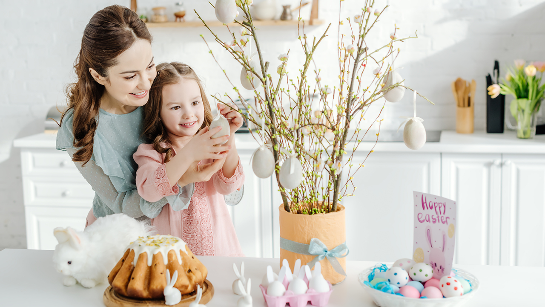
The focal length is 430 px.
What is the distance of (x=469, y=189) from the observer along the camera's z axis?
2.15 metres

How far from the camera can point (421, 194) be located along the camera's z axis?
2.61 feet

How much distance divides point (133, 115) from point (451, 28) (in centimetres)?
209

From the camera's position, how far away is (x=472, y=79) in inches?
101

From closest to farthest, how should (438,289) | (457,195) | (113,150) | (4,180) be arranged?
(438,289) → (113,150) → (457,195) → (4,180)

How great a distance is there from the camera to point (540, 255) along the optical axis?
2.14 m

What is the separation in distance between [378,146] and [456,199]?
48 centimetres

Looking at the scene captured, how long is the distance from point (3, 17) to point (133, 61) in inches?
98.0

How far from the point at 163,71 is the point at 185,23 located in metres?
1.56

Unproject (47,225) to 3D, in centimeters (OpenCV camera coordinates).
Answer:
(-130, 42, 251)

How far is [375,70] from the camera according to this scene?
30.1 inches

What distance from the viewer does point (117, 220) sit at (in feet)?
2.94

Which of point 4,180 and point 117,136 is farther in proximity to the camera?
point 4,180

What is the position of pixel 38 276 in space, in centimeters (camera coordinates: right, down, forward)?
(-49, 26, 91)

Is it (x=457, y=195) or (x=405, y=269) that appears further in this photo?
(x=457, y=195)

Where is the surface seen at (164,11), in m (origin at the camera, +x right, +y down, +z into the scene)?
(-0.68, -0.89, 2.73)

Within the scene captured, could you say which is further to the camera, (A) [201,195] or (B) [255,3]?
(B) [255,3]

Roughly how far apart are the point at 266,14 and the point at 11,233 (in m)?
2.41

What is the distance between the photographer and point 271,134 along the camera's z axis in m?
0.81

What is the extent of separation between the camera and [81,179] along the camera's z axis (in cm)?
245

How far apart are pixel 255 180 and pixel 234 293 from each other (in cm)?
148

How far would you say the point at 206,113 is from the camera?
4.29ft

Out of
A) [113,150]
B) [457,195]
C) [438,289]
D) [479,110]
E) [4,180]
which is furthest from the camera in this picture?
[4,180]
